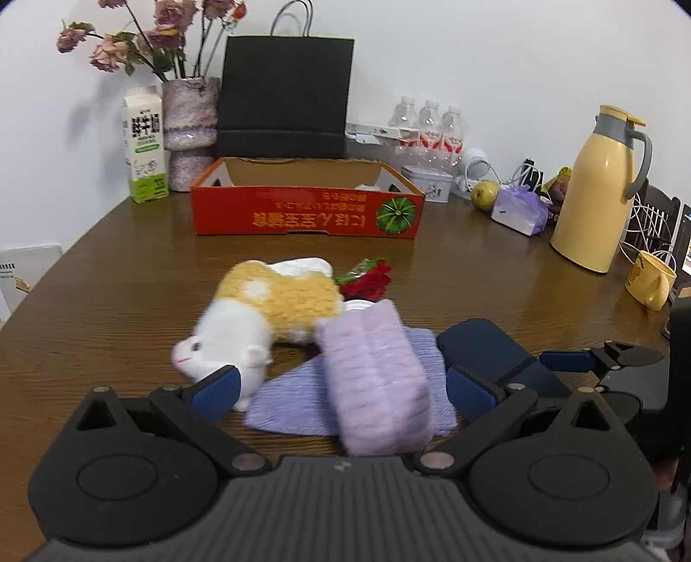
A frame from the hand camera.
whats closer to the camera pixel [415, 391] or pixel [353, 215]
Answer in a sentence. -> From the camera's viewpoint, the closer of pixel [415, 391] and pixel [353, 215] is pixel [415, 391].
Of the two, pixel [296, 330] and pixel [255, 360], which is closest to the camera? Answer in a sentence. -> Comparing pixel [296, 330] and pixel [255, 360], the smaller distance from the camera belongs to pixel [255, 360].
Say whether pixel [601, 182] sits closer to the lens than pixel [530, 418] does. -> nope
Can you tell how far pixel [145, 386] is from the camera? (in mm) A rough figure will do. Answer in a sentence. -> Pixel [145, 386] lies at roughly 203 mm from the camera.
